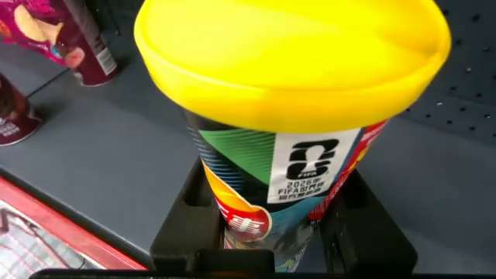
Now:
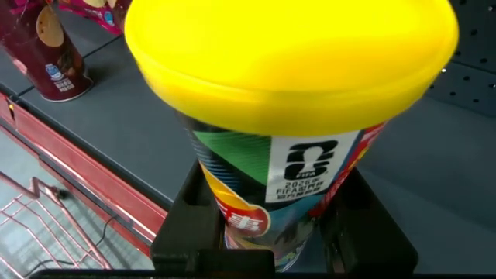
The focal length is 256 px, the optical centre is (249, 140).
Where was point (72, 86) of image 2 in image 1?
[17, 129]
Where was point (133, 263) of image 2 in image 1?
out of view
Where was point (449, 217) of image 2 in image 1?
hidden
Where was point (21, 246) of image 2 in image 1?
out of view
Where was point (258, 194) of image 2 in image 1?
on the gripper
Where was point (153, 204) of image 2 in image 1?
[105, 243]
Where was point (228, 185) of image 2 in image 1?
on the gripper
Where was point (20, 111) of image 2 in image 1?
out of view
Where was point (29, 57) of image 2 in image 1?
out of view
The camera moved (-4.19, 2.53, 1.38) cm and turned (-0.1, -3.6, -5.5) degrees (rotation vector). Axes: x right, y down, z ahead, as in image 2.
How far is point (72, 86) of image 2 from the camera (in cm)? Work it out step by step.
Match in image 1: (17, 129)
Lens distortion: small
Without the rotation = (17, 129) rotated by (0.1, 3.6, 5.5) degrees = (47, 109)
Parallax in x = 47 − 72 = -25 px
Pixels from centre = 47 − 249 = -202 px
Depth = (focal length × move right − pixels from centre × move ahead) / parallax = (256 × (-4.19) − (-202) × 1.38) / (-25) = (-1072.64 − (-278.76)) / (-25) = -793.88 / (-25) = 31.8 cm
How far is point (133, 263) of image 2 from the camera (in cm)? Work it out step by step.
Match in image 1: out of view, so can't triangulate
Estimated depth ≈ 105.5 cm
